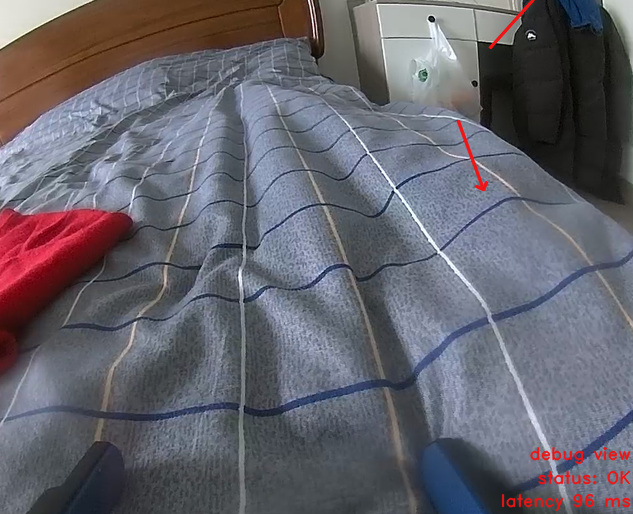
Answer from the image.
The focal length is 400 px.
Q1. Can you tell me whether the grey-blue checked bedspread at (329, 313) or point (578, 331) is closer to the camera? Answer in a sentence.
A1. From the camera's viewpoint, the closer of the grey-blue checked bedspread at (329, 313) and point (578, 331) is point (578, 331).

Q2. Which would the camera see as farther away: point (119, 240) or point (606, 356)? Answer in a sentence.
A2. Out of point (119, 240) and point (606, 356), the one further from the camera is point (119, 240).

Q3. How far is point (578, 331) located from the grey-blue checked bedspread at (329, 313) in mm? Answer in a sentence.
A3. The straight-line distance between point (578, 331) and the grey-blue checked bedspread at (329, 313) is 81 mm.

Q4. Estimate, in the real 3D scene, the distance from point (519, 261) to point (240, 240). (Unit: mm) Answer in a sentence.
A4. The vector from point (519, 261) to point (240, 240) has a length of 126 mm.

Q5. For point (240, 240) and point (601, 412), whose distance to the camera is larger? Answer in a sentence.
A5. From the camera's viewpoint, the farther of point (240, 240) and point (601, 412) is point (240, 240).

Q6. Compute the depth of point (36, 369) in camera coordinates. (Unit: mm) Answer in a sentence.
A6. In this image, the depth of point (36, 369) is roughly 123 mm.

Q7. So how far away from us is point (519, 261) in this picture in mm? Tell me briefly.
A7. The range from the camera to point (519, 261) is 129 mm.

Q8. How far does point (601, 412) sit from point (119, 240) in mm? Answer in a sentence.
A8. The vector from point (119, 240) to point (601, 412) has a length of 243 mm.

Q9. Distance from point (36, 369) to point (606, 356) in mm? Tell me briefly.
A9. The estimated distance from point (36, 369) to point (606, 356) is 196 mm.

